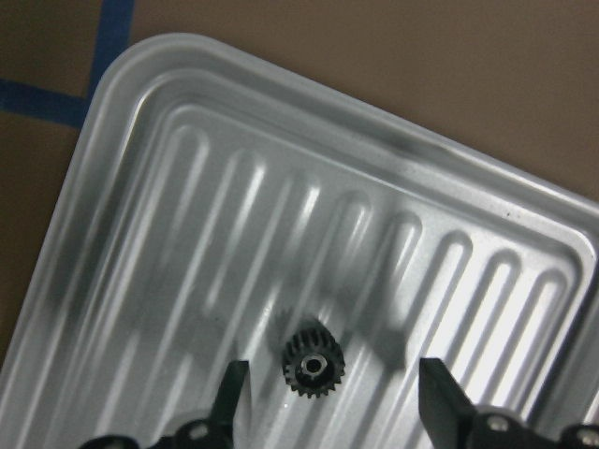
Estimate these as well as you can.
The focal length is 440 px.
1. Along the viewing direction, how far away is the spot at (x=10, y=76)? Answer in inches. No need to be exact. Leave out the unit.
6
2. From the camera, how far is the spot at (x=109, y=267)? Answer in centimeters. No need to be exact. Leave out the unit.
15
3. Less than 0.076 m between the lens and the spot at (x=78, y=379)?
no
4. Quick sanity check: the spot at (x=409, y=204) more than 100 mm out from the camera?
yes
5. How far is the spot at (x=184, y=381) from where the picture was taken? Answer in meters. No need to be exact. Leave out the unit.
0.16
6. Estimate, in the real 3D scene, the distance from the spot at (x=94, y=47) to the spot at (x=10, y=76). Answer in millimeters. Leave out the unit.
29
